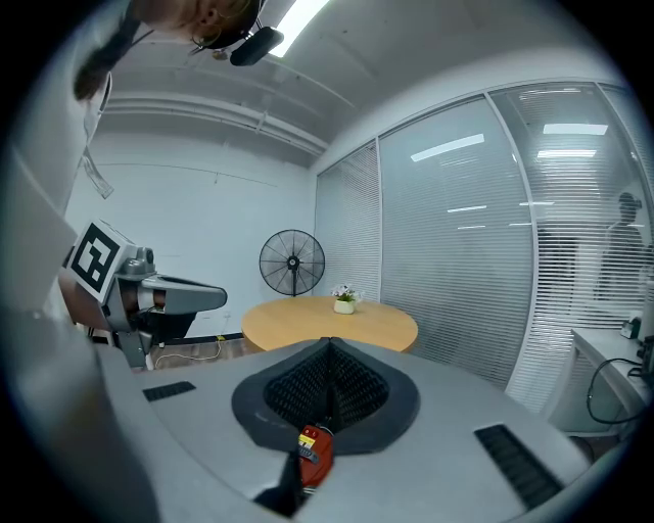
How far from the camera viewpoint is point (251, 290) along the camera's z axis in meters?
1.876

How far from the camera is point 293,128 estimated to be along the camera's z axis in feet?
5.221

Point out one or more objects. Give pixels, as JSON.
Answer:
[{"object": "yellow label", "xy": [306, 441]}]

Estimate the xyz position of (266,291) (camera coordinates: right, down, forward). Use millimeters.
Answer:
(-872, 391, 1985)

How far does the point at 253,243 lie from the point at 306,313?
4.601 ft

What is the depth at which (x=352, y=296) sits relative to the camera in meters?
0.899

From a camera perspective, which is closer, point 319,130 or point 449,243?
point 449,243

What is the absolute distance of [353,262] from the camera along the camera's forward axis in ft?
5.108

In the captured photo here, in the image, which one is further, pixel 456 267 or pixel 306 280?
pixel 306 280

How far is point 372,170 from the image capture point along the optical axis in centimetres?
138.0

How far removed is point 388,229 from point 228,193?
1.936 metres

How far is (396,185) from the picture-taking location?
117.6cm

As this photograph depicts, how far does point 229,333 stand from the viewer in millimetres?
1695

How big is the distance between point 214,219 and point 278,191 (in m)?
0.952

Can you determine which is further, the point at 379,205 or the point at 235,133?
the point at 235,133

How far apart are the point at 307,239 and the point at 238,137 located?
5.997ft

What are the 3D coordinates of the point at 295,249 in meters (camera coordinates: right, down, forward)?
(-0.417, -0.160, 1.831)

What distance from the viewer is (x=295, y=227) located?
7.223ft
